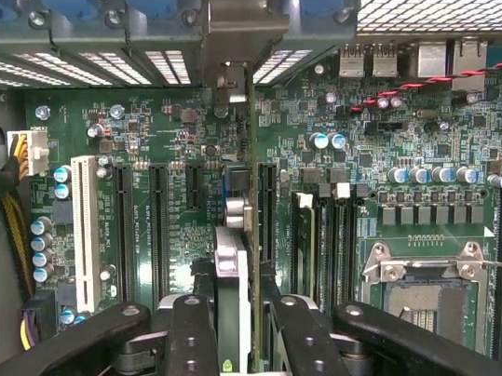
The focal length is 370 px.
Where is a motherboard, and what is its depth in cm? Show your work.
Location: (378, 189)
Endpoints: (31, 181), (498, 210)
Size in pixels = sqrt((498 - 31)^2 + (210 - 181)^2) = 468 px
Actual size: about 27.5 cm
Depth = focal length * actual size / size in pixels = 370 * 27.5 / 468 = 21.7 cm
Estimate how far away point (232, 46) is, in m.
0.106
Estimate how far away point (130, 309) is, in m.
0.103
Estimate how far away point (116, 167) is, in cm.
20.6
